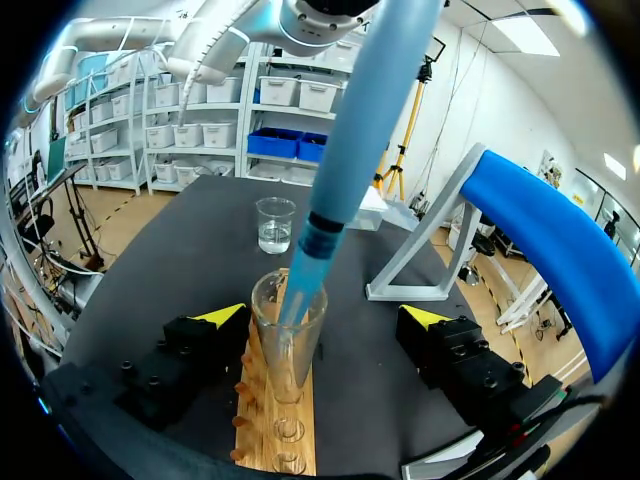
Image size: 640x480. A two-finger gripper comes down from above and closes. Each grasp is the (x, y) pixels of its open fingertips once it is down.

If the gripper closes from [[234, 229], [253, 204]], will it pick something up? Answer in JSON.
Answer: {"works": false, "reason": "misses"}

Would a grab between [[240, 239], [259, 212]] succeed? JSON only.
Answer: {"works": false, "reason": "slips"}

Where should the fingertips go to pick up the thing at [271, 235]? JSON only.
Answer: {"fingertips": [[250, 220], [298, 224]]}

